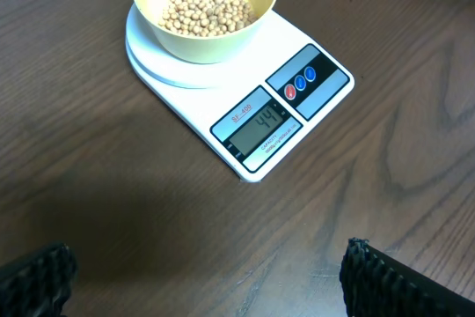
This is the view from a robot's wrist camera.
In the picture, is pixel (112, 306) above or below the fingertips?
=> Pixel (112, 306) appears below the fingertips in the picture.
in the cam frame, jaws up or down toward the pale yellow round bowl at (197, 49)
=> Direction: up.
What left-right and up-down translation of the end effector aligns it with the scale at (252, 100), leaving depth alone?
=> 1.5 inches right and 0.2 inches up, roughly.
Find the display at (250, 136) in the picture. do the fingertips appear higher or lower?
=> The fingertips are lower in the picture.
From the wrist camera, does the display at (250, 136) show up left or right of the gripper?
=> The display at (250, 136)? right.
